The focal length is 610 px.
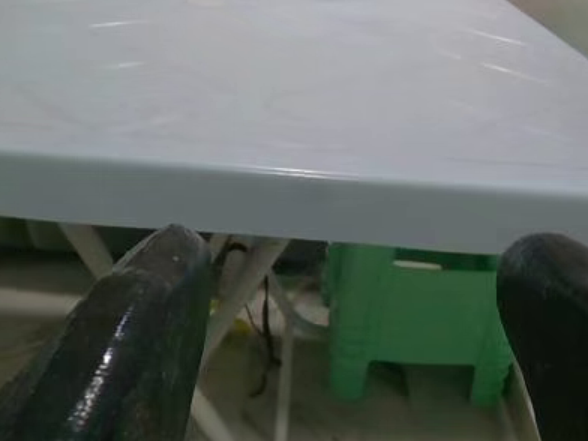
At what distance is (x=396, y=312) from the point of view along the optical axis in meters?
1.039

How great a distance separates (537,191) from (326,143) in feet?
0.391

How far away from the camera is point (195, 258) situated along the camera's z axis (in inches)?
3.59

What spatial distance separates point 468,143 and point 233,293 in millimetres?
332

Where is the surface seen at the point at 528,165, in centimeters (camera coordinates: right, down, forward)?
(13.4, -3.1, 34.3)

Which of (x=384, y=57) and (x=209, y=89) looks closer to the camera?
(x=209, y=89)

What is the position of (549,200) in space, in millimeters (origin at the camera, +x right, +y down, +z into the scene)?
(135, -11, 316)

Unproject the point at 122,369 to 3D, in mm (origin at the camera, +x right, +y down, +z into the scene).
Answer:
(-18, 16, 63)

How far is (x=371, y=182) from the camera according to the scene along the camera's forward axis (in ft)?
1.031

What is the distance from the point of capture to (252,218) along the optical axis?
321 millimetres

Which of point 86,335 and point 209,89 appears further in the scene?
point 209,89

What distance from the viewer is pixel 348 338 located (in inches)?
42.36

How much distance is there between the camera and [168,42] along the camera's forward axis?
1.670 ft

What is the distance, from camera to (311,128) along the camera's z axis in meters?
0.369

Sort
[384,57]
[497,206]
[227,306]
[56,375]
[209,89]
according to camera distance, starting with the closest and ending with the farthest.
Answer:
[56,375], [497,206], [209,89], [384,57], [227,306]

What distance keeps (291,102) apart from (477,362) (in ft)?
2.731

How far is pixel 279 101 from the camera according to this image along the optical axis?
406 mm

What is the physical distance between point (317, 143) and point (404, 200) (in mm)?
66

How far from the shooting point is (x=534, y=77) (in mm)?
501

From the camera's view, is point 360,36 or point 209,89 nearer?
point 209,89

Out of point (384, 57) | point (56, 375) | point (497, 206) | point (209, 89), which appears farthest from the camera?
point (384, 57)

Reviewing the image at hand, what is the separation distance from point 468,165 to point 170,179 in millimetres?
165

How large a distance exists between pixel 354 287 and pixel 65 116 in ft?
2.366
